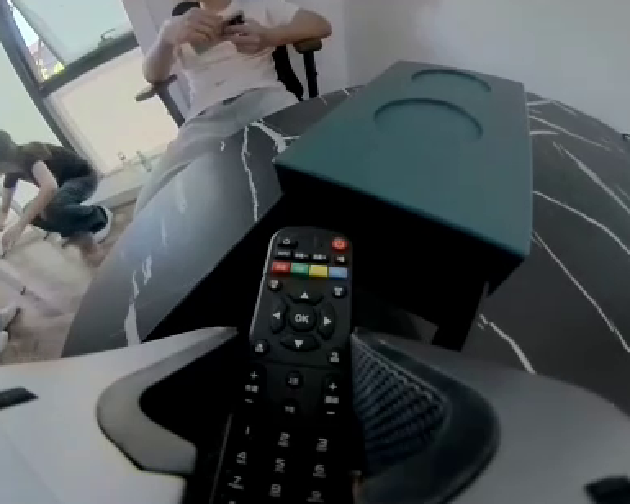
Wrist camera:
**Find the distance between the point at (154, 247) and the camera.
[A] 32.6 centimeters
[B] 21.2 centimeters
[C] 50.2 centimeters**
B

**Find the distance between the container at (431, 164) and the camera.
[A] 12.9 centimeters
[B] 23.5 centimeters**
A

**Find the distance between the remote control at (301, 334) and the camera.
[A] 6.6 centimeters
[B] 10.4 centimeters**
B

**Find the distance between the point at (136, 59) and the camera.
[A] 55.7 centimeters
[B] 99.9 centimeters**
B

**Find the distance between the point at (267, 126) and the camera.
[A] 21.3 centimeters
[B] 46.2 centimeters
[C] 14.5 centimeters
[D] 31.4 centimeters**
D

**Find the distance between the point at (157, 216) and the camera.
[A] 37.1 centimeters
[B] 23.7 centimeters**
B

